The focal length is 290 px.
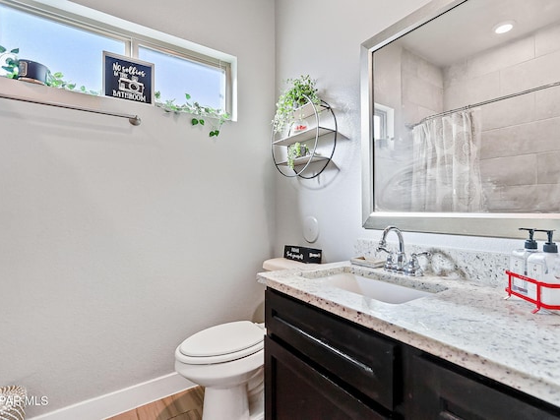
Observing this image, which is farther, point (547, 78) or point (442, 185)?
point (442, 185)

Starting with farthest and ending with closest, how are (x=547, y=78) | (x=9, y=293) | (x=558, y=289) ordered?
(x=9, y=293)
(x=547, y=78)
(x=558, y=289)

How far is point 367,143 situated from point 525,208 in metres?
0.70

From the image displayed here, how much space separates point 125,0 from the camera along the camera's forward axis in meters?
1.68

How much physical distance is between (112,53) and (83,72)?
0.69 feet

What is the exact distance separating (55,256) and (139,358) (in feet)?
2.38

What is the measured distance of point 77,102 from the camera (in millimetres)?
1516

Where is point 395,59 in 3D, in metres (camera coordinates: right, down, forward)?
(0.52, -0.68, 1.28)

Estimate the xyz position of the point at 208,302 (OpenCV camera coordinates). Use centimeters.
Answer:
(-46, 60, 192)

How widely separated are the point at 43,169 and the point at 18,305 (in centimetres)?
66

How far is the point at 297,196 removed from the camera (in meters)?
1.92

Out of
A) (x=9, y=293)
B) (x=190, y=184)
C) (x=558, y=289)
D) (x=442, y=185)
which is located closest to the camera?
(x=558, y=289)

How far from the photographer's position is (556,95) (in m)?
0.82

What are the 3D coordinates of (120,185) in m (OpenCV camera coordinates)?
(-0.88, -0.14, 1.66)

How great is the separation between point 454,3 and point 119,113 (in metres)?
1.64

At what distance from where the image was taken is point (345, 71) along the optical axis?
1.55 metres

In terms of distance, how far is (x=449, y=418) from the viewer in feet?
1.73

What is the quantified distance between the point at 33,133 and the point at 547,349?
6.66 ft

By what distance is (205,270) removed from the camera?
1.91m

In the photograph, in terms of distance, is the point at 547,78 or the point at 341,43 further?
the point at 341,43

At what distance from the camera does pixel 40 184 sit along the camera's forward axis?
4.87 ft

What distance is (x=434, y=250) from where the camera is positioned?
3.64 ft

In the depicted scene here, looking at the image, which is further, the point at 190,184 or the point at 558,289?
the point at 190,184
